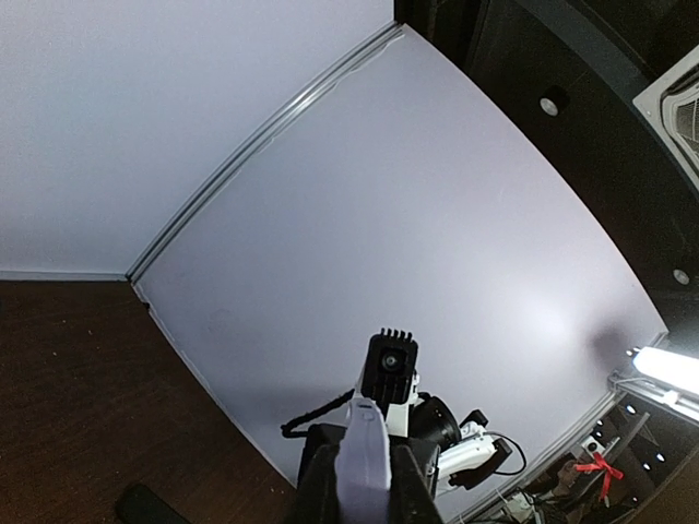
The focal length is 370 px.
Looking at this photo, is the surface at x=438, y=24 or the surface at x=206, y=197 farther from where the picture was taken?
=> The surface at x=438, y=24.
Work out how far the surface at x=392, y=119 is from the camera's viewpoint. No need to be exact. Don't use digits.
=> Seven hundred ninety-nine millimetres.
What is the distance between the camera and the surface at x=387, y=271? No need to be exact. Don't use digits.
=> Seven hundred eighty-nine millimetres.
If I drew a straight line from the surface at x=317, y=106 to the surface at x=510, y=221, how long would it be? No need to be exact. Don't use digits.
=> Five hundred twenty-five millimetres.
